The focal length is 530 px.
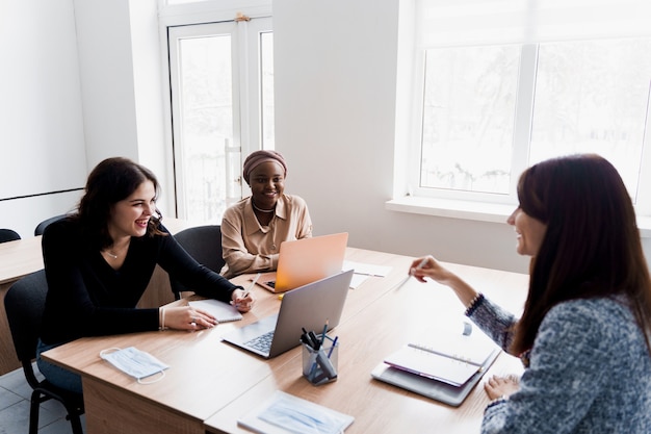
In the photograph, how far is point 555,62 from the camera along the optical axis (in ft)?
9.65

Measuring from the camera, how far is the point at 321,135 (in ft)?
11.2

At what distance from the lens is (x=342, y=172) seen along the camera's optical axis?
3396 mm

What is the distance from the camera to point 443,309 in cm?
192

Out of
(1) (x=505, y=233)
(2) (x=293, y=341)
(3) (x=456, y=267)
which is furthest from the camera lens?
(1) (x=505, y=233)

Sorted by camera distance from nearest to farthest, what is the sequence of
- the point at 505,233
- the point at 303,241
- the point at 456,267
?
1. the point at 303,241
2. the point at 456,267
3. the point at 505,233

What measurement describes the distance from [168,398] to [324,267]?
89 centimetres

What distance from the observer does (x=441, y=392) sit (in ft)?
4.32

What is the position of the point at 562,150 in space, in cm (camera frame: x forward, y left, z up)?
(301, -134, 38)

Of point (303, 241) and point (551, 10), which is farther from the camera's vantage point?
point (551, 10)

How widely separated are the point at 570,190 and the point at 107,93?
3974 mm

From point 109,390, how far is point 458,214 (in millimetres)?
2180

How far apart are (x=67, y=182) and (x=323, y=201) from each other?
2.26 meters

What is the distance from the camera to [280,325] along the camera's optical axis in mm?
1454

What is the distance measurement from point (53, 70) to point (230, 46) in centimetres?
143

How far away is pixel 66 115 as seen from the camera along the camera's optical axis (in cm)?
426

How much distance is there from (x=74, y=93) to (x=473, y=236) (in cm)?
333

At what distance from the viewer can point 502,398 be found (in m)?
1.22

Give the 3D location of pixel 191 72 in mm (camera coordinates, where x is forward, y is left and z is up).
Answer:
(4172, 1050, 1136)

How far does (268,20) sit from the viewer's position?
3721mm

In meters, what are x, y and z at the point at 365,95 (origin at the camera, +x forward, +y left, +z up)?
(3.23, -0.24, 0.74)

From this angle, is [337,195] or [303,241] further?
[337,195]

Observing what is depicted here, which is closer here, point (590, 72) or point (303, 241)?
point (303, 241)
